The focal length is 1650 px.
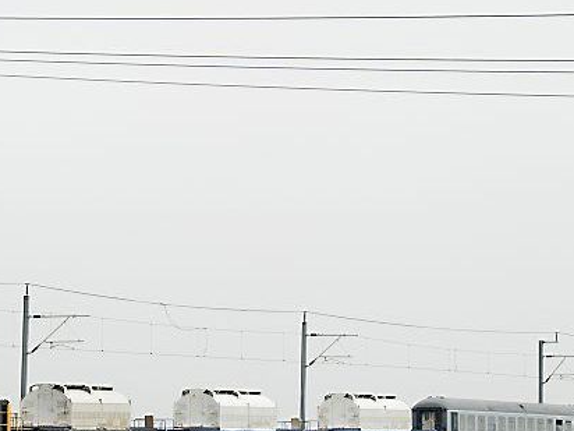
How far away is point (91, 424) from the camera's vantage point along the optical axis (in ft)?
250

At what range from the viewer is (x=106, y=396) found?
3057 inches

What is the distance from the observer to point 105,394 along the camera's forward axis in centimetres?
7777

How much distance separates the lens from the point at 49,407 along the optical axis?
247 feet
